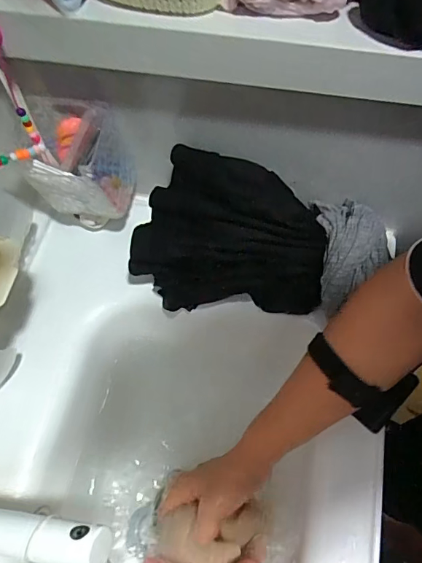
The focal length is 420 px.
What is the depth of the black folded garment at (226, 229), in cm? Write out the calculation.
Edges: (132, 235), (327, 235)
Real size: about 22.9 cm
Apparent size = 327 - 132 = 195 px
Depth = focal length * real size / apparent size = 420 * 22.9 / 195 = 49.3 cm
